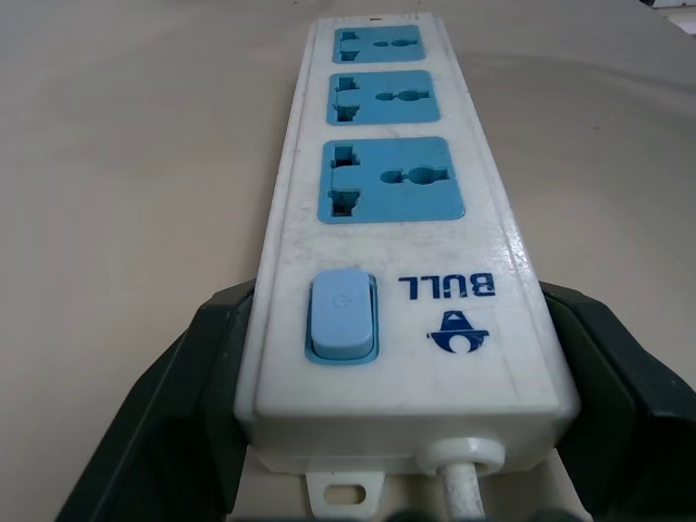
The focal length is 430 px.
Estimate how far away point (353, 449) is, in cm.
7.2
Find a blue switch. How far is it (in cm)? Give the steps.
Pixel: (343, 315)
Endpoints: (309, 317), (372, 312)
Span in pixels = √((372 - 309)² + (317 - 312)²) = 63 px
True span ≈ 1.1 cm
Distance from the camera = focal length × true span / span in pixels = 430 × 1.1 / 63 = 7.5 cm
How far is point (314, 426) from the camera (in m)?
0.066
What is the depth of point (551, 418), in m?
0.066
